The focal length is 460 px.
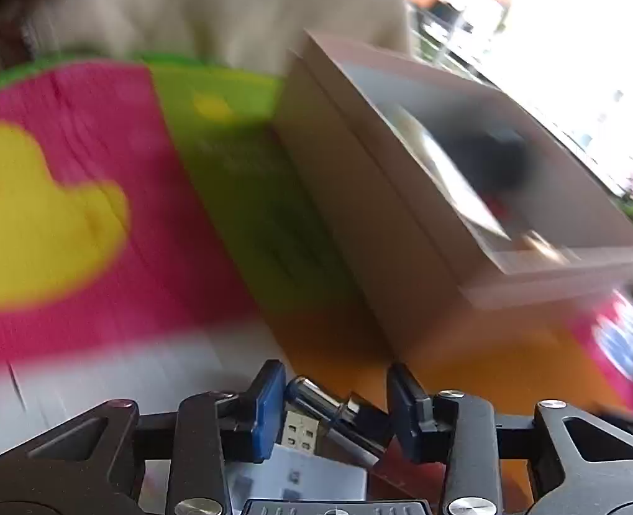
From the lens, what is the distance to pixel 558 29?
6.409 ft

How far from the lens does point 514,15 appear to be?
79.70 inches

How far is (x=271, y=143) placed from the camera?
28.5cm

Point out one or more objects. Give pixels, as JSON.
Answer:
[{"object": "USB plug", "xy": [300, 433]}]

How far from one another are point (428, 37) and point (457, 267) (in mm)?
2339

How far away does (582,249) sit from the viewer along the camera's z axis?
30.5cm

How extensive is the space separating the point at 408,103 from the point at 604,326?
0.224 meters

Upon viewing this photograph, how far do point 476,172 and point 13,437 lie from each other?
1.064ft

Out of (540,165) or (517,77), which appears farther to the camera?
(517,77)

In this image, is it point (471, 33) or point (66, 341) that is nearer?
point (66, 341)

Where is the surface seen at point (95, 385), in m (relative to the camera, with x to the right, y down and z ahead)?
(-0.075, 0.043, 0.141)

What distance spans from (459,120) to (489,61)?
7.255 ft

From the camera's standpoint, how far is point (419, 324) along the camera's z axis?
18.7 centimetres

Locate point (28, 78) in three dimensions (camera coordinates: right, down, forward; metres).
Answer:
(-0.175, -0.108, 0.227)

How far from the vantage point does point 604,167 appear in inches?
74.10

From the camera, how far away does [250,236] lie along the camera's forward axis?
22.2 cm

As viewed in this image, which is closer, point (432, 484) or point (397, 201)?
point (432, 484)

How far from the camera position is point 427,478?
162 mm
